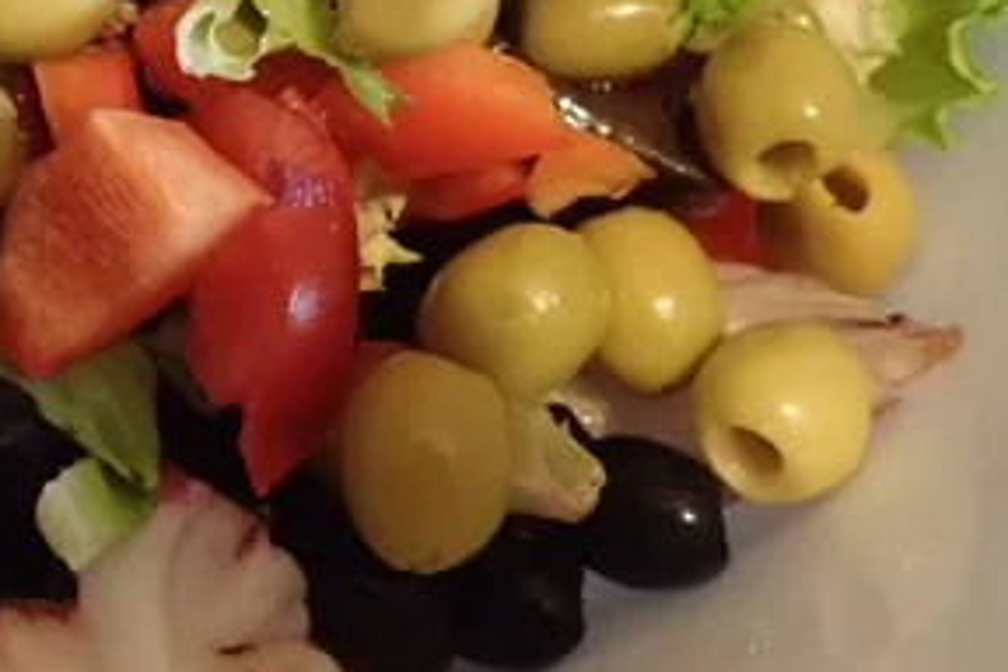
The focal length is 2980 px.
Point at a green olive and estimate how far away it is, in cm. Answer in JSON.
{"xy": [425, 463], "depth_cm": 27.6}
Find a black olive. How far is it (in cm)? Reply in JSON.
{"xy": [362, 596], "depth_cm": 28.1}
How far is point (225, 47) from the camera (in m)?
0.296
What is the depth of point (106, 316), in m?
0.284
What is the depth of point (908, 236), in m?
0.310
